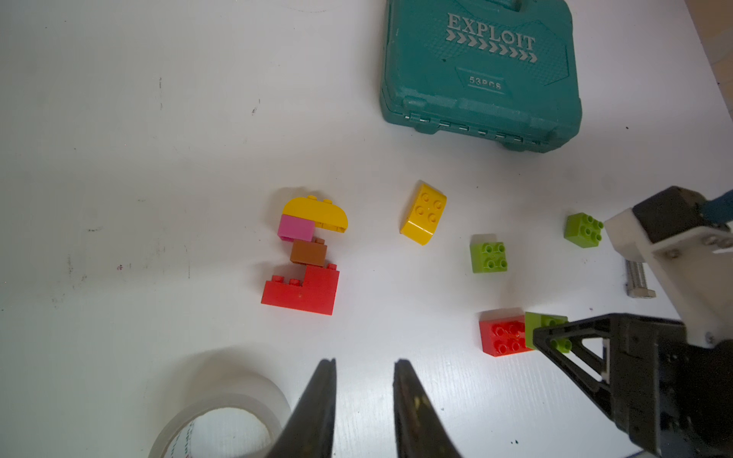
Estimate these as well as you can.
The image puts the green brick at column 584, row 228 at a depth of 31.3 centimetres.
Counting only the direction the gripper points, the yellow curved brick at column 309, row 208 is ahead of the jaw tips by 16.5 centimetres.
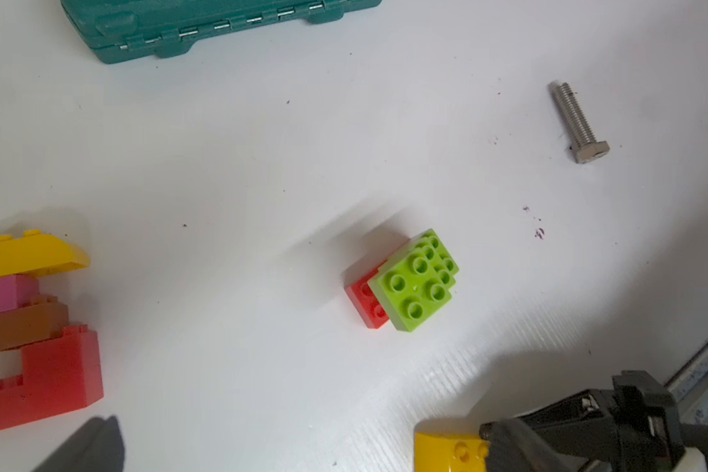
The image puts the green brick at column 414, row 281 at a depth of 24.9 centimetres.
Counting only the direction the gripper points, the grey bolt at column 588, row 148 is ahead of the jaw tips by 25.6 centimetres.
